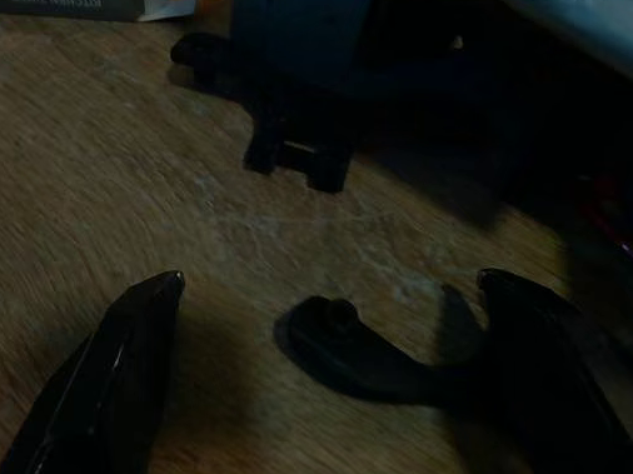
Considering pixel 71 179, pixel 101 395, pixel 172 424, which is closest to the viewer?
pixel 101 395

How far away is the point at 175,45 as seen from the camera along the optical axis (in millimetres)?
153

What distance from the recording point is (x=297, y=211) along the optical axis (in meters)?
0.131

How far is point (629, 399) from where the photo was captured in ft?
0.233

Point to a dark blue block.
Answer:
[307, 23]

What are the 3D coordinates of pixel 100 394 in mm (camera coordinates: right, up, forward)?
(-29, -21, 68)

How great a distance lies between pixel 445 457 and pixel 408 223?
5.8 cm

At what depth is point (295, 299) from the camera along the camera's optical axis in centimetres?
11.7

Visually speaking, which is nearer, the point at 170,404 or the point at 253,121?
the point at 170,404

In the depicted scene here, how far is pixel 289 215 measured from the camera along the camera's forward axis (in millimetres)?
130

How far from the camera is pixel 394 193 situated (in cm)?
14.0

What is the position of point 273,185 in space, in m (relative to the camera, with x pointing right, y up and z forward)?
(-0.012, 0.014, 0.135)

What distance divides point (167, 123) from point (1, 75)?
0.054m

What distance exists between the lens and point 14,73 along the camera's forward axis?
0.486 ft

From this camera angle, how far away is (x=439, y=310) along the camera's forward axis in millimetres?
121

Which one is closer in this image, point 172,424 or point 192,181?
point 172,424

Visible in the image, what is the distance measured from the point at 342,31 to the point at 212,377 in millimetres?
101
